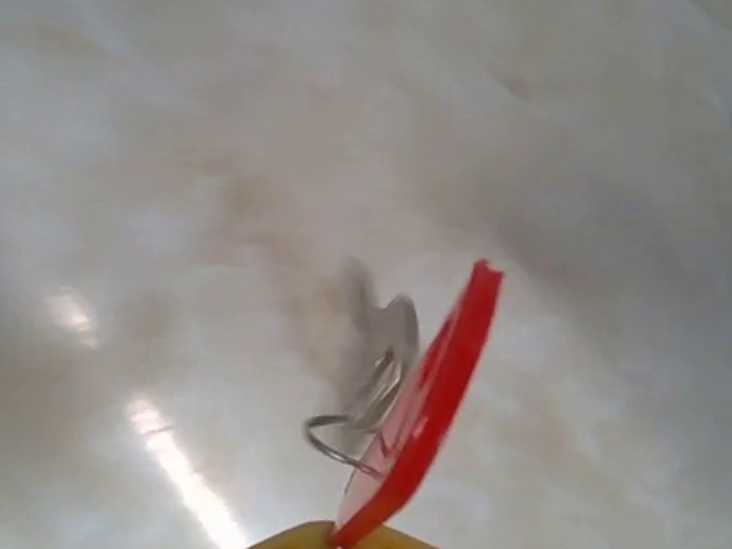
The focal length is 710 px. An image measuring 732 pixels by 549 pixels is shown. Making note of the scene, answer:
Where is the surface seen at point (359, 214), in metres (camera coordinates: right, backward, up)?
(-0.002, -0.180, 0.015)

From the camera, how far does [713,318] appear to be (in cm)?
16.6

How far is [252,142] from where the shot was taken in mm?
184

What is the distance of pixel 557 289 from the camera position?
17.2cm

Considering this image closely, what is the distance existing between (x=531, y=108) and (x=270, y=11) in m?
0.071

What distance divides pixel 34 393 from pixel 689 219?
0.178 metres

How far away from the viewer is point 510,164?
173 mm

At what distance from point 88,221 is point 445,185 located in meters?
0.098

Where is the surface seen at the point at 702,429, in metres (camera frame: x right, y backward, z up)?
(0.079, -0.167, -0.036)

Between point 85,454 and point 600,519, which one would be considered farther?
point 85,454

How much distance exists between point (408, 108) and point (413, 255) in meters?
0.037

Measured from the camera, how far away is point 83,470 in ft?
0.636

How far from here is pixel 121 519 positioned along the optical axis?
192 mm

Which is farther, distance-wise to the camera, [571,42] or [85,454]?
[85,454]

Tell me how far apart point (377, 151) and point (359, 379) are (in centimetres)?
5.8

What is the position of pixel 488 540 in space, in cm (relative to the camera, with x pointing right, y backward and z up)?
(3.1, -17.6, -6.7)

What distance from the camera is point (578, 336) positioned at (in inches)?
6.75

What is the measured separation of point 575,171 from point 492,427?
0.065 m

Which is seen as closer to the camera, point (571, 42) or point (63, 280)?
point (571, 42)

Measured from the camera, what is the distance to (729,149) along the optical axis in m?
0.165

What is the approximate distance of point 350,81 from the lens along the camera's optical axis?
0.590ft
